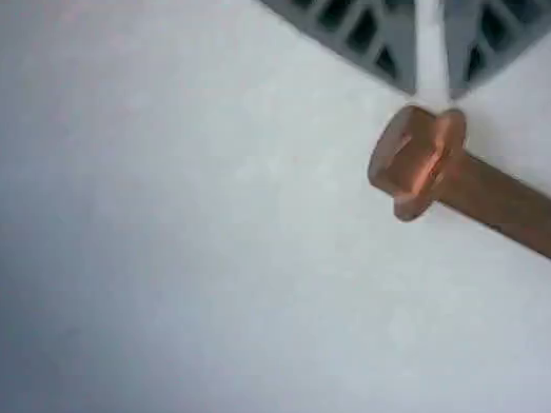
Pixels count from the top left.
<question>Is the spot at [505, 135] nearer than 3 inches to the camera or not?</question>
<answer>No</answer>
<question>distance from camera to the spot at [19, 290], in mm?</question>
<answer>164 millimetres</answer>
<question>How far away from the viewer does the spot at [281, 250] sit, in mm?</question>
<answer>176 millimetres</answer>
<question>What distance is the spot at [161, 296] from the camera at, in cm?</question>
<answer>16.7 centimetres</answer>
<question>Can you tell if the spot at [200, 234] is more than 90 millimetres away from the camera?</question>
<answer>Yes</answer>
